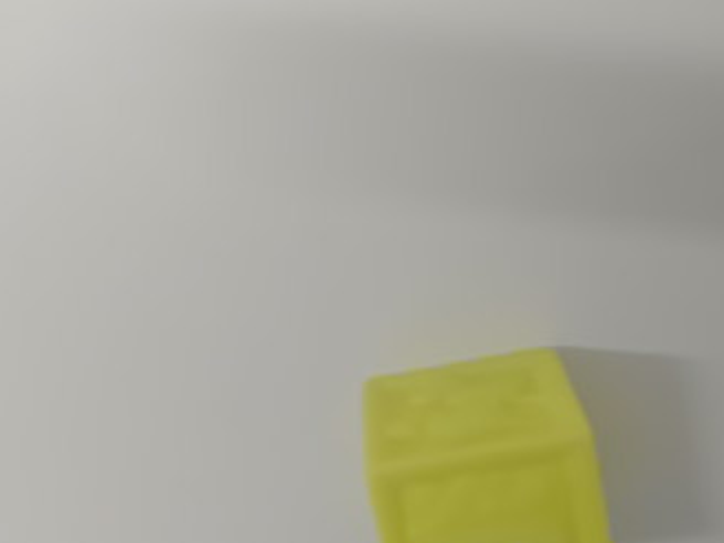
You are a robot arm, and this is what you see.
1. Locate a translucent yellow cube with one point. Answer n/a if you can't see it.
(493, 502)
